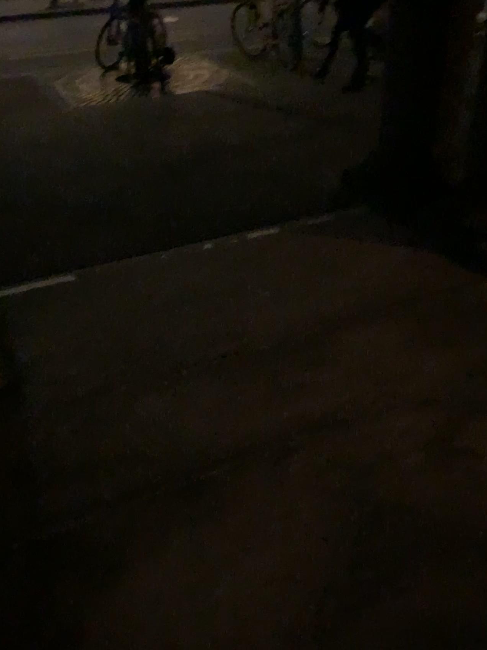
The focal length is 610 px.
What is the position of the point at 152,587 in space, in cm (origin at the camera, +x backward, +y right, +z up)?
(-152, -23, -65)

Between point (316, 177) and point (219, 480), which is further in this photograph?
point (316, 177)

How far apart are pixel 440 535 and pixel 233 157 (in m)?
3.78

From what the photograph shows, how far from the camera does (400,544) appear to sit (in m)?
1.60

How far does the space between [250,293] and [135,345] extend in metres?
0.58

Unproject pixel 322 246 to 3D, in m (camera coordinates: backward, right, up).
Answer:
(-3.02, 0.39, 0.39)

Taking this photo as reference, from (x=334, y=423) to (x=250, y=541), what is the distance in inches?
20.6

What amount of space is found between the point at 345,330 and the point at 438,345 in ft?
1.14

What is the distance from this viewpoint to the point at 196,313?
8.34 feet

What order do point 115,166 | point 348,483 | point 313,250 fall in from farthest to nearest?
point 115,166 > point 313,250 > point 348,483

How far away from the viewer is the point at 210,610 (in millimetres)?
1462

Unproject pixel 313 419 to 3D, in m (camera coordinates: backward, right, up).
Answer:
(-2.00, 0.23, -0.31)

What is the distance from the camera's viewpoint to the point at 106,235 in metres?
3.61

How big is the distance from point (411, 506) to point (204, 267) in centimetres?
157

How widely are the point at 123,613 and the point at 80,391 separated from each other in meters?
0.88

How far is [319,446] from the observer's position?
6.24ft

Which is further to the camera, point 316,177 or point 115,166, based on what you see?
point 115,166

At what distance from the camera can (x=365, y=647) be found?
4.52 feet

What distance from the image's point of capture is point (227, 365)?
2.24 metres

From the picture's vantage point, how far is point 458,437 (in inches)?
75.3

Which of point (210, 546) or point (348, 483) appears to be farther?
point (348, 483)

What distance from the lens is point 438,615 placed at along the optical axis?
1436 millimetres

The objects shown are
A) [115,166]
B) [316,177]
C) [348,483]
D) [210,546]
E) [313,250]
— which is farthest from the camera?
[115,166]
